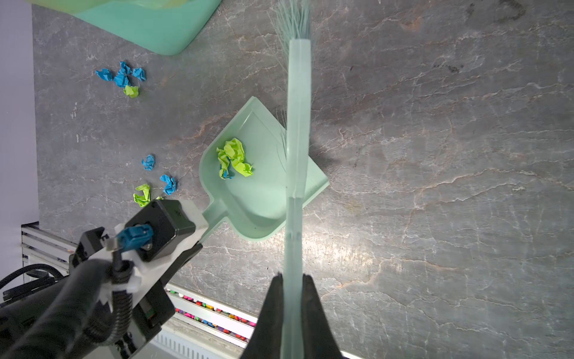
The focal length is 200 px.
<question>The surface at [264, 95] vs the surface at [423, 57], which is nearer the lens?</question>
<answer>surface at [423, 57]</answer>
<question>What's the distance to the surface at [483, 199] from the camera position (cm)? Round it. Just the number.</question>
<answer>22</answer>
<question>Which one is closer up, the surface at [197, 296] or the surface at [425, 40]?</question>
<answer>surface at [425, 40]</answer>
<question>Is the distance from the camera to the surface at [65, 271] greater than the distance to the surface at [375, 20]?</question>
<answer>Yep.</answer>
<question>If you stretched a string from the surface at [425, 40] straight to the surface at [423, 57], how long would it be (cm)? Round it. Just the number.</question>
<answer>2</answer>
